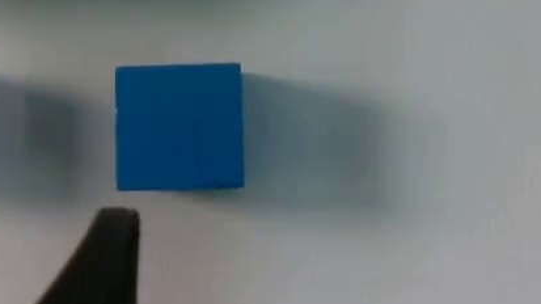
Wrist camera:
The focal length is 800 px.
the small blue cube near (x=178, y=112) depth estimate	12 inches.
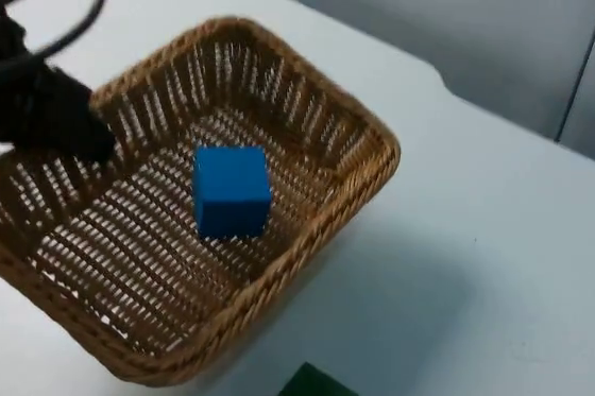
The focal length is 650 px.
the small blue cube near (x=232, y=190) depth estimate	19 inches.
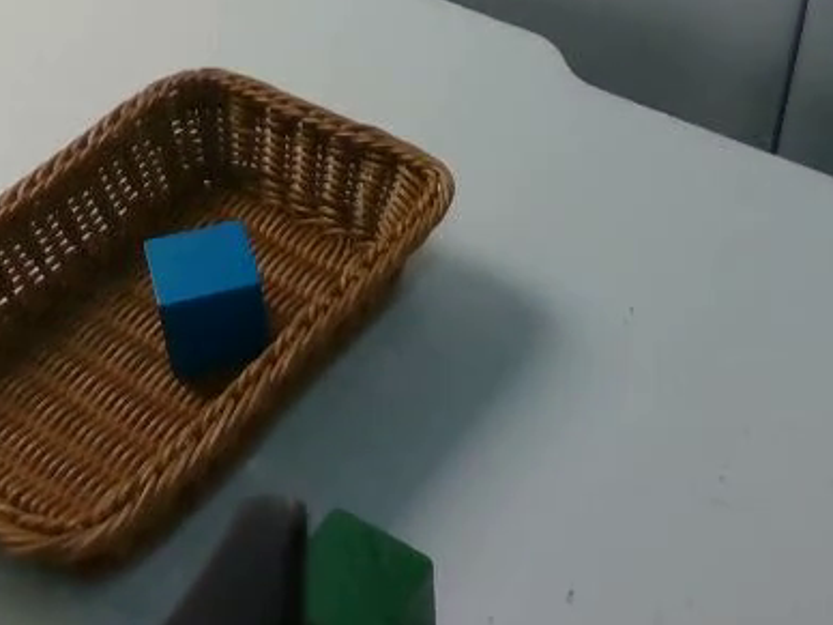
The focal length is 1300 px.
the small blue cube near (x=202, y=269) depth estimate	25 inches.
